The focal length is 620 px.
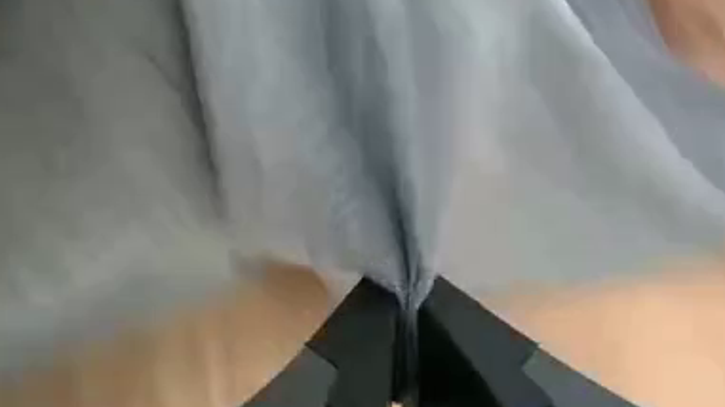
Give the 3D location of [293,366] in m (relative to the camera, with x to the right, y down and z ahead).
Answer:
(-0.008, 0.018, 0.070)

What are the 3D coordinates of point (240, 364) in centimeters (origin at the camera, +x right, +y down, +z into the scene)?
(-4.4, 5.8, 22.3)

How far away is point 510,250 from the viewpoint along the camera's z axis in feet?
0.733

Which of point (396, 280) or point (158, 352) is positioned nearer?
point (396, 280)

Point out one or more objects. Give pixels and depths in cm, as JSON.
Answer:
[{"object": "T-shirt", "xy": [404, 290], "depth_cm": 9.7}]

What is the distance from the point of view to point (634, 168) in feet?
0.725

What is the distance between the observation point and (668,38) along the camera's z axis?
0.893 feet

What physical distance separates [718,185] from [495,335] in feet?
0.619

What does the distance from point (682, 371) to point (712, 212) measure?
60 mm

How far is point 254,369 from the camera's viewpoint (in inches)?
8.71

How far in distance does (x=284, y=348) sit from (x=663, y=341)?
0.131 meters

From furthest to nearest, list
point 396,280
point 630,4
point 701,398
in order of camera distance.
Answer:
point 630,4 → point 701,398 → point 396,280

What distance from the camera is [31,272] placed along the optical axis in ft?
0.660

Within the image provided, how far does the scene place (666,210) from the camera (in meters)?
0.224

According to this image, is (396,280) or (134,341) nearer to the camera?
(396,280)

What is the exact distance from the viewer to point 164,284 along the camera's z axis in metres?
0.224

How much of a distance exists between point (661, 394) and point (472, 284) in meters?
0.070

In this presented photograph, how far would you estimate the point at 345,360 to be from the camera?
0.071 m
